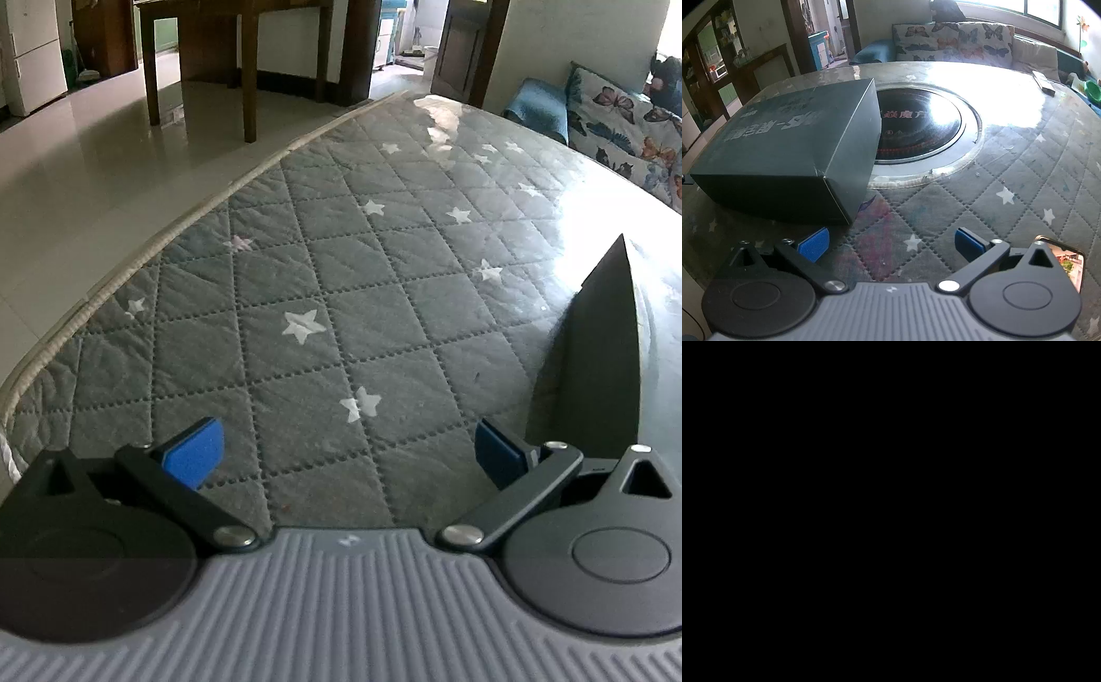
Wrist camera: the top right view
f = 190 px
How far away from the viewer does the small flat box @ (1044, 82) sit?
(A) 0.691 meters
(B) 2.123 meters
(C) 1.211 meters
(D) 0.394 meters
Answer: D
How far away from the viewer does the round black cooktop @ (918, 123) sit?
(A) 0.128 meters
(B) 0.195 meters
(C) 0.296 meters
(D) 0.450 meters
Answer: C
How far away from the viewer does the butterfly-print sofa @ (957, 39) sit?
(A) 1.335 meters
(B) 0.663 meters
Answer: A
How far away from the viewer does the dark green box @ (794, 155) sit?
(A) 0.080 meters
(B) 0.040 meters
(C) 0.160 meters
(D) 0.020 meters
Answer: C
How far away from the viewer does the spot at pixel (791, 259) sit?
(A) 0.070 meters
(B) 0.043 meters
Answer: A
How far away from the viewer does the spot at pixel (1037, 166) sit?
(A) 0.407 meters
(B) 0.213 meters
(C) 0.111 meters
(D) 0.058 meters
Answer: B
